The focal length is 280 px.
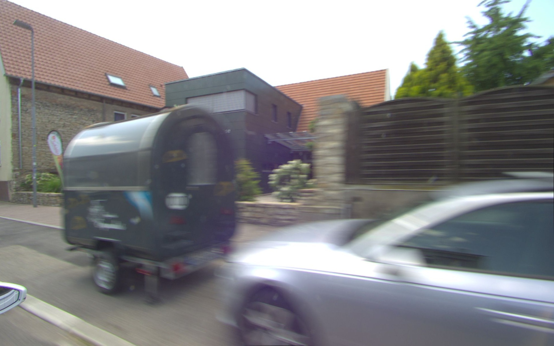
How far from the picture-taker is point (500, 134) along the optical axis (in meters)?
5.31

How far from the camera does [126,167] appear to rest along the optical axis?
3392 millimetres

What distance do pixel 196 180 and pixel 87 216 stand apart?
1.61 meters

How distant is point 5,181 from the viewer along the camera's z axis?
662 inches

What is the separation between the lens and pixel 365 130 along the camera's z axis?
639 centimetres

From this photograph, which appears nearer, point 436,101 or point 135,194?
point 135,194

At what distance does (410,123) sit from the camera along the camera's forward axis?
19.5 feet

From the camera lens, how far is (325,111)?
6688 mm

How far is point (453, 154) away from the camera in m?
5.65

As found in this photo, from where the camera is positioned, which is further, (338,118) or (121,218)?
(338,118)

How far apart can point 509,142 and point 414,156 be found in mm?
1604

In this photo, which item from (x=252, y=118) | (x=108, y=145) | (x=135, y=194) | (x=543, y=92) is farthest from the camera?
(x=252, y=118)

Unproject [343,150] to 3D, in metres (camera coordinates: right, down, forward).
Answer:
(1.54, -0.63, 6.61)

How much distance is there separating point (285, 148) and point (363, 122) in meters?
15.8

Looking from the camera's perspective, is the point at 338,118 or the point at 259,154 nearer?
the point at 338,118

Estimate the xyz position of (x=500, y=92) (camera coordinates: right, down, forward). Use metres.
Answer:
(4.19, -1.55, 5.31)

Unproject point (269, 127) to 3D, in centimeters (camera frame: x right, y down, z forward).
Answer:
(-51, -336, 1959)

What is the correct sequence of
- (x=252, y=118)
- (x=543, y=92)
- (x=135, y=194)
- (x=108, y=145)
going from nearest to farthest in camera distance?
(x=135, y=194) → (x=108, y=145) → (x=543, y=92) → (x=252, y=118)

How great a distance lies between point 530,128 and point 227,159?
216 inches

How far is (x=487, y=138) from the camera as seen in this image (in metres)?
5.42

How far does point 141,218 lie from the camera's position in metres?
3.21

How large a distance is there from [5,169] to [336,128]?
66.0 ft

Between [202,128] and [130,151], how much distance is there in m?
0.92
